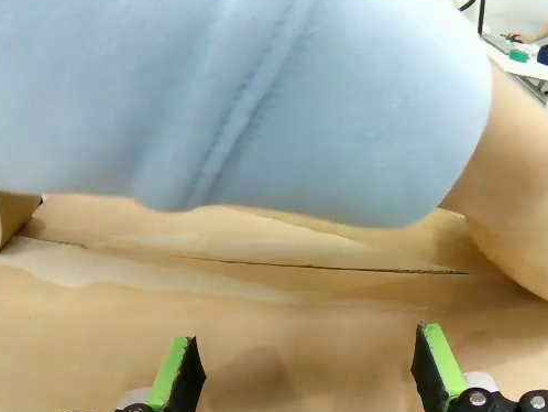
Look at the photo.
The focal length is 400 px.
What's the z-distance of the point at [491, 54] from the camera?
Roughly 1.587 metres from the viewpoint.

Find which of the point at [500, 10] and the point at [102, 351] lies farther from the camera.
The point at [500, 10] is more distant.

The point at [87, 332] is less than 0.4 metres from camera, true? (yes/no)
yes

The point at [546, 3] is how far from the camera?
2.415 metres.

Roughly how far is the point at [102, 351] from the point at [132, 377] in the actual scene?
They're about 0.020 metres apart.

Tell me how far into the scene the point at [471, 334] sits, measured from the camera.
0.167 metres from the camera.

depth from camera for the point at [132, 377]
Looks like 0.149 metres.

I'm wondering how far the point at [491, 54] is from the point at [546, 3].
About 1.744 metres.

